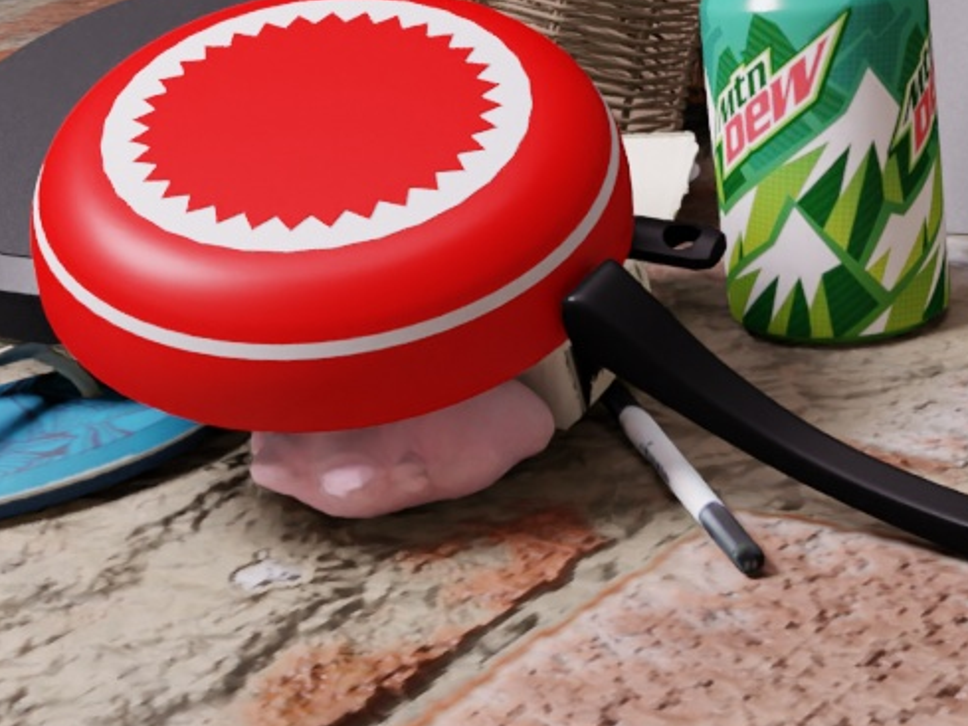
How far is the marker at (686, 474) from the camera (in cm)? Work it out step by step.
Edge pixels: (607, 388), (762, 575)
Real size parallel to the image plane ≈ 7.9 cm
Size in the image = sqrt((762 - 607)^2 + (575 - 388)^2) = 243 px
Focal length ≈ 1820 px
Depth = focal length * real size / size in the image = 1820 * 7.9 / 243 = 59.2 cm
